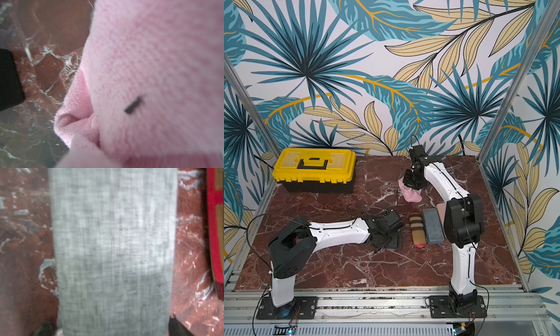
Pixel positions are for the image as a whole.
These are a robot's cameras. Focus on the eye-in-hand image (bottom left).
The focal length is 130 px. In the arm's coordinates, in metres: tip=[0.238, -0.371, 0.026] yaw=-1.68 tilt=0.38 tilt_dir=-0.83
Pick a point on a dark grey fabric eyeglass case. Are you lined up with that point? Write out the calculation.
Dark grey fabric eyeglass case: at (111, 233)
Going straight down, the gripper lands at: (106, 313)
Gap right in the image ≈ -0.004 m
Gap up in the image ≈ 0.062 m
Image right, in the arm's axes = (cos(yaw), sin(yaw)) = (cos(-1.68), sin(-1.68)) = (-0.109, -0.994)
Image up, in the arm's axes = (-sin(yaw), cos(yaw)) = (0.994, -0.109)
Move = gap right × image right + gap up × image up = -0.004 × (-0.109, -0.994) + 0.062 × (0.994, -0.109) = (0.062, -0.003) m
Goal = tip + move = (0.238, -0.371) + (0.062, -0.003) = (0.300, -0.374) m
Distance to move = √(0.062² + (-0.003)²) = 0.062 m
Lined up (within 0.02 m)? 0.062 ≥ 0.02, so no
